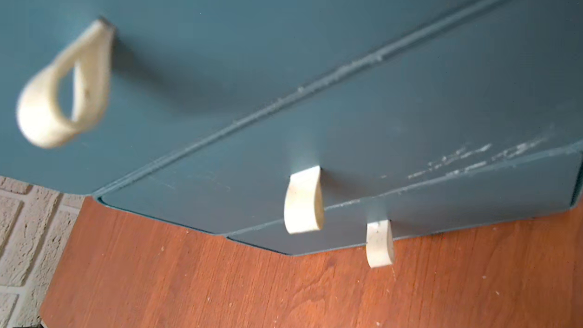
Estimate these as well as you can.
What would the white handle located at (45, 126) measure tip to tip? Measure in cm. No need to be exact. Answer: 2 cm or so.
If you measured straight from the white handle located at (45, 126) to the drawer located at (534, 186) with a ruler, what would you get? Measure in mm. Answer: That's roughly 159 mm.
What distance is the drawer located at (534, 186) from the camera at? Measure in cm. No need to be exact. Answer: Looks like 13 cm.
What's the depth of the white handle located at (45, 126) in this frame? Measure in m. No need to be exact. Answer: I'd estimate 0.06 m.
